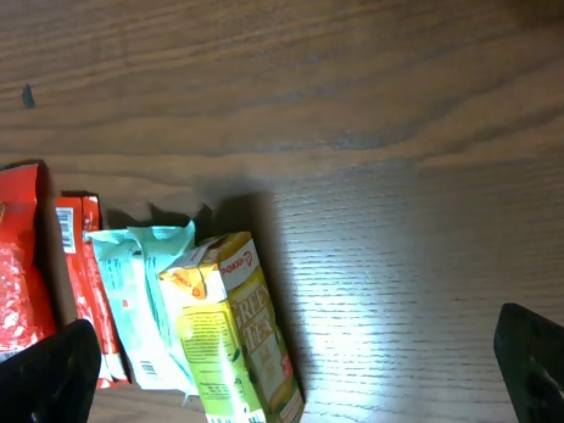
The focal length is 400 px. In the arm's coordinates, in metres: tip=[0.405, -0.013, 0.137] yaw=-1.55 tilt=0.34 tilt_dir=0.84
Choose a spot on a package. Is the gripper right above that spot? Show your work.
Package: at (212, 282)
Going straight down, the gripper lands at: (350, 213)
Offset right in the picture ≈ -0.066 m
Offset up in the picture ≈ -0.030 m
Picture right, in the arm's axes = (cos(yaw), sin(yaw)) = (cos(-1.55), sin(-1.55)) = (0.021, -1.000)
Picture up, in the arm's axes = (-sin(yaw), cos(yaw)) = (1.000, 0.021)
Move = offset right × picture right + offset up × picture up = -0.066 × (0.021, -1.000) + (-0.030) × (1.000, 0.021) = (-0.031, 0.065) m
Target = tip + move = (0.405, -0.013) + (-0.031, 0.065) = (0.374, 0.052) m
Length of the move = √((-0.031)² + 0.065²) = 0.072 m
Lined up (within 0.02 m)? 0.072 ≥ 0.02, so no
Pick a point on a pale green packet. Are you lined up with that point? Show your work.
Pale green packet: at (137, 251)
Going straight down, the gripper lands at: (350, 213)
Offset right in the picture ≈ -0.133 m
Offset up in the picture ≈ -0.028 m
Picture right, in the arm's axes = (cos(yaw), sin(yaw)) = (cos(-1.55), sin(-1.55)) = (0.021, -1.000)
Picture up, in the arm's axes = (-sin(yaw), cos(yaw)) = (1.000, 0.021)
Move = offset right × picture right + offset up × picture up = -0.133 × (0.021, -1.000) + (-0.028) × (1.000, 0.021) = (-0.031, 0.132) m
Target = tip + move = (0.405, -0.013) + (-0.031, 0.132) = (0.374, 0.119) m
Length of the move = √((-0.031)² + 0.132²) = 0.136 m
Lined up (within 0.02 m)? 0.136 ≥ 0.02, so no
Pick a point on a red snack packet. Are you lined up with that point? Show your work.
Red snack packet: at (77, 210)
Going straight down, the gripper lands at: (350, 213)
Offset right in the picture ≈ -0.192 m
Offset up in the picture ≈ -0.008 m
Picture right, in the arm's axes = (cos(yaw), sin(yaw)) = (cos(-1.55), sin(-1.55)) = (0.021, -1.000)
Picture up, in the arm's axes = (-sin(yaw), cos(yaw)) = (1.000, 0.021)
Move = offset right × picture right + offset up × picture up = -0.192 × (0.021, -1.000) + (-0.008) × (1.000, 0.021) = (-0.012, 0.192) m
Target = tip + move = (0.405, -0.013) + (-0.012, 0.192) = (0.393, 0.179) m
Length of the move = √((-0.012)² + 0.192²) = 0.192 m
Lined up (within 0.02 m)? 0.192 ≥ 0.02, so no
